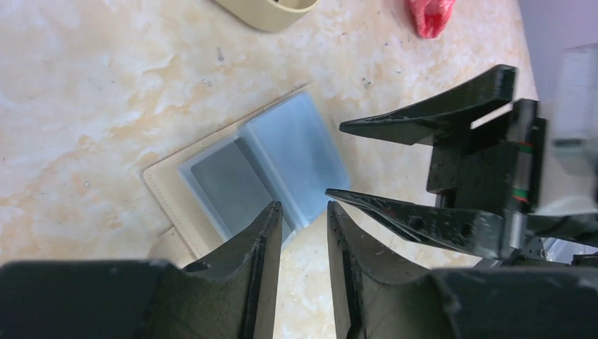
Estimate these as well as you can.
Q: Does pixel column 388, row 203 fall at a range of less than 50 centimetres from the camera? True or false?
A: true
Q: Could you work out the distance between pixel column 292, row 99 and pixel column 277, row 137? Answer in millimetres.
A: My estimate is 35 millimetres.
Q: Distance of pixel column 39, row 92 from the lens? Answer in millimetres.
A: Roughly 170 millimetres.
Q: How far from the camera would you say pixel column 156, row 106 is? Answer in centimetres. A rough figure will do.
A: Its depth is about 20 centimetres.
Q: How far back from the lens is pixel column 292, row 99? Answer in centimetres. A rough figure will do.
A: It's roughly 25 centimetres from the lens.
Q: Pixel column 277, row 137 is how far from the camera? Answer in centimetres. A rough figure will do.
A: 24 centimetres.
